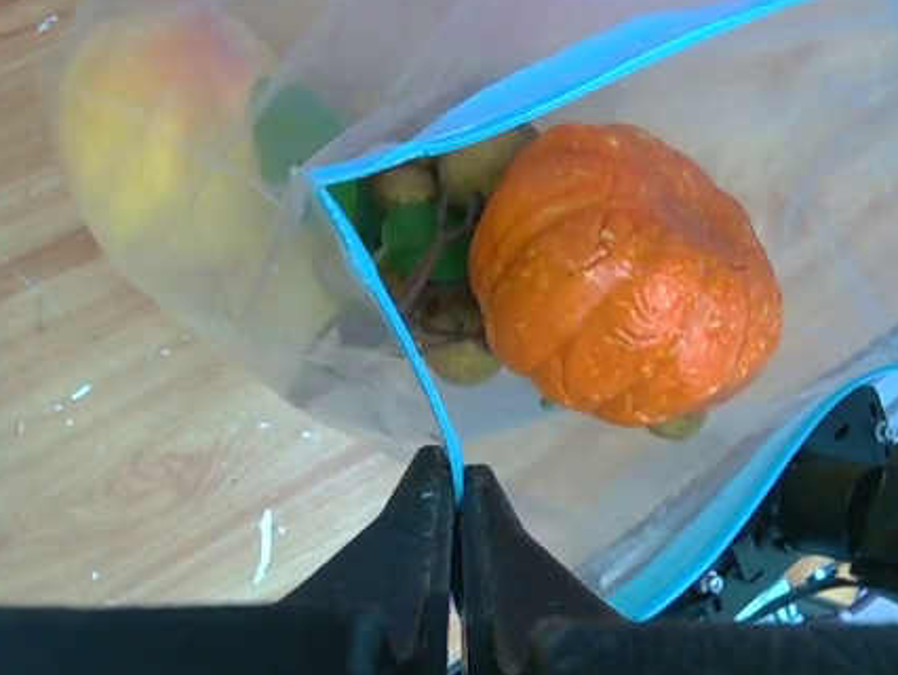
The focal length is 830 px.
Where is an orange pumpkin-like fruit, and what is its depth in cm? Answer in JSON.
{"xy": [620, 273], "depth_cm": 17.7}
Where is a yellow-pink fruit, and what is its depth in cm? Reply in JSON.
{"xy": [154, 108], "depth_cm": 33.9}
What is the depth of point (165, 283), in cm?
34.5
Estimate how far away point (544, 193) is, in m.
0.186
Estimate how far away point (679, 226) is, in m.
0.184
